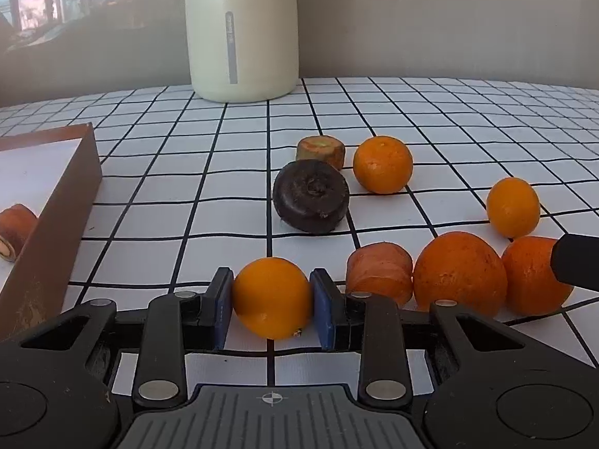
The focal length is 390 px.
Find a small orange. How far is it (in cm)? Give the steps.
Position in the image: (271, 291)
Edges: (272, 257), (272, 339)
Size in pixels = 339 − 257 = 82 px
Real size ≈ 3.1 cm
Depth = focal length × real size / size in pixels = 390 × 3.1 / 82 = 14.7 cm
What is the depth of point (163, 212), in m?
0.239
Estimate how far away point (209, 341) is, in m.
0.100
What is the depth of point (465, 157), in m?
0.293
